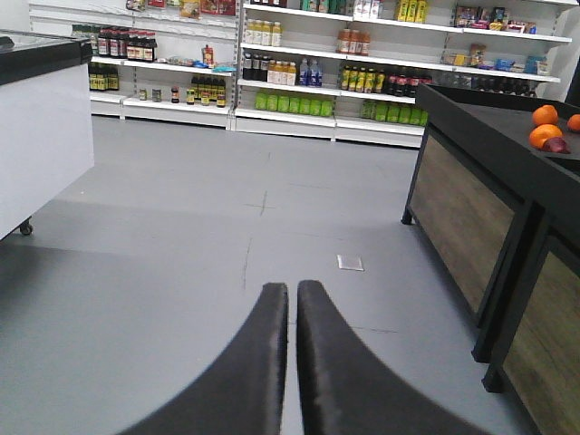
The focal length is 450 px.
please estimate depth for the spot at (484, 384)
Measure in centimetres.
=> 143
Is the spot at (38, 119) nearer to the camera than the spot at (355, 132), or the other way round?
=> spot at (38, 119)
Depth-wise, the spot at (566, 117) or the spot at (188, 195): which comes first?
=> spot at (566, 117)
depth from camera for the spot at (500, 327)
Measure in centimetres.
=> 147
